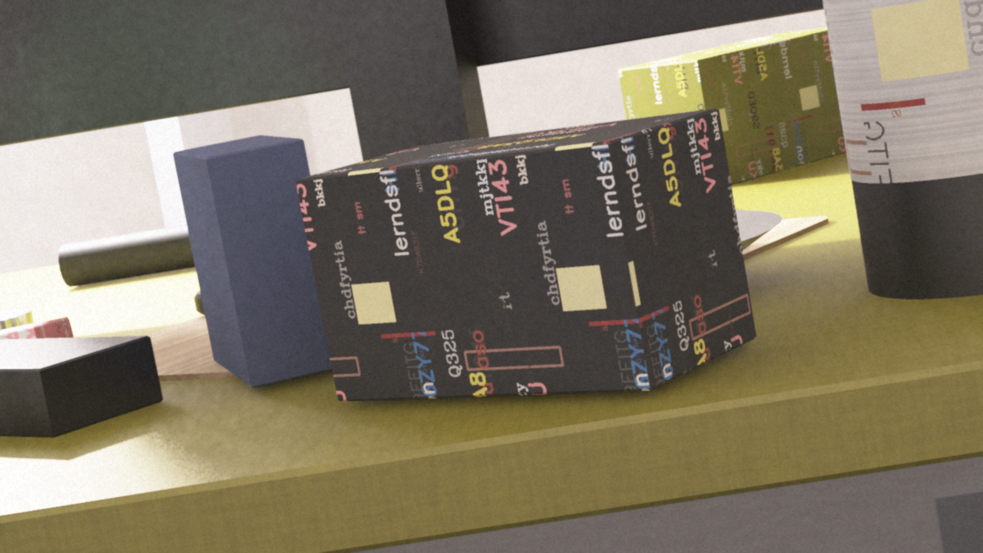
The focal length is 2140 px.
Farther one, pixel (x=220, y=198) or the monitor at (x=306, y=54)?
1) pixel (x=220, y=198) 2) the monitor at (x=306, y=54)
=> 2
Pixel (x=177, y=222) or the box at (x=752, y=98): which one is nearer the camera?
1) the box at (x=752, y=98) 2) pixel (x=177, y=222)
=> 1
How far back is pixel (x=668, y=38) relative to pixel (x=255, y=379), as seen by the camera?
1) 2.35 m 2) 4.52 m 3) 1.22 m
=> 2
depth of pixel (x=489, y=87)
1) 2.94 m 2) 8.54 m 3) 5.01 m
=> 3
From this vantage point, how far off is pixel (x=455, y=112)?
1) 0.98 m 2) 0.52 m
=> 1
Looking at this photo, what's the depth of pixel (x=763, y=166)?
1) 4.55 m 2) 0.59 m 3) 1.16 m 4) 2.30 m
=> 3
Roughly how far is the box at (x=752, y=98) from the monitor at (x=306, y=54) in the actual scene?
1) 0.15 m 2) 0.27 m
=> 2
